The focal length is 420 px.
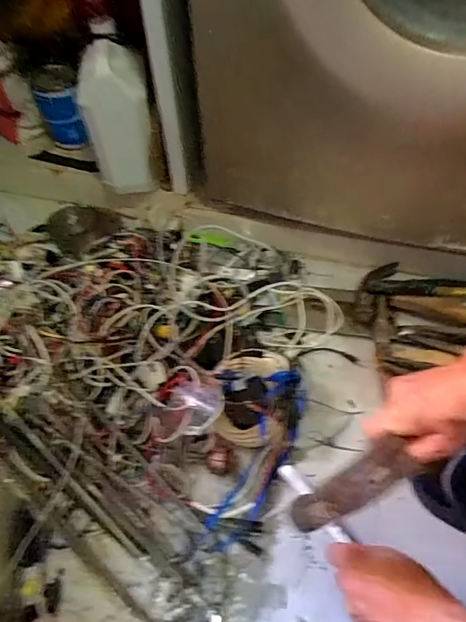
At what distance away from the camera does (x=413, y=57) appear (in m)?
0.441

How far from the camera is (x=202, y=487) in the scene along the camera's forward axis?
21.48 inches

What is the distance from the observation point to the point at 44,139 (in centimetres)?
87.7

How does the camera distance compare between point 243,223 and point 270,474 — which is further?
point 243,223

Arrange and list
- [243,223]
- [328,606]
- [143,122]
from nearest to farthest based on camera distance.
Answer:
[328,606], [143,122], [243,223]

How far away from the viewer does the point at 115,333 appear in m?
0.619

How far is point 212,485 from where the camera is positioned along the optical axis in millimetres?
549

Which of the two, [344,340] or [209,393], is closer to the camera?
[209,393]

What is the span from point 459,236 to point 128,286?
51.7cm

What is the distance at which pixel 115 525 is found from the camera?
503mm

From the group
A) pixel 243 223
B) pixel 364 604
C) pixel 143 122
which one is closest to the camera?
pixel 364 604

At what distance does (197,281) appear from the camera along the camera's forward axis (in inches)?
27.79

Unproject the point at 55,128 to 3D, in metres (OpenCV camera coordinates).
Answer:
(-0.361, -0.370, 0.844)

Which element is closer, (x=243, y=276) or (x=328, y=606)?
(x=328, y=606)

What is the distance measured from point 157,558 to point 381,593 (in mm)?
251

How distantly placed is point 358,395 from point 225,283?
27.6 centimetres

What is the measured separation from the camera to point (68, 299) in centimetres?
63.4

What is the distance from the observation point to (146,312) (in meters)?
0.635

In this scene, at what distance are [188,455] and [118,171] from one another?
1.629ft

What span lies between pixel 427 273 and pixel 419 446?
41.4 cm

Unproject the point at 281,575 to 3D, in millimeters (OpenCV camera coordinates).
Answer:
(58, 317, 498)

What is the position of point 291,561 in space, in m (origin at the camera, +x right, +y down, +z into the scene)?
(0.071, 0.304, 0.506)

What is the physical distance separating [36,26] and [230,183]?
43.8 centimetres
